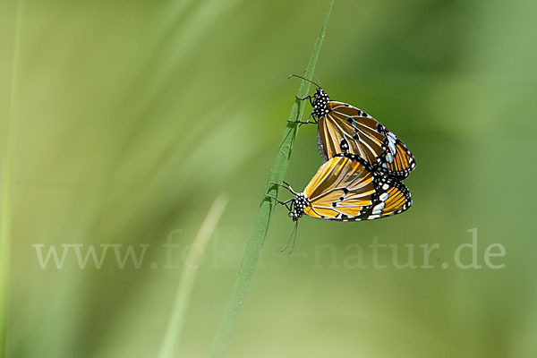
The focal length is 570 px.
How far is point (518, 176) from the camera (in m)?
0.260
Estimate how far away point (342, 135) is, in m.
0.216
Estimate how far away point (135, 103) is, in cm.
25.8
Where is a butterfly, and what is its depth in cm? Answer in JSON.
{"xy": [347, 193], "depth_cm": 21.1}
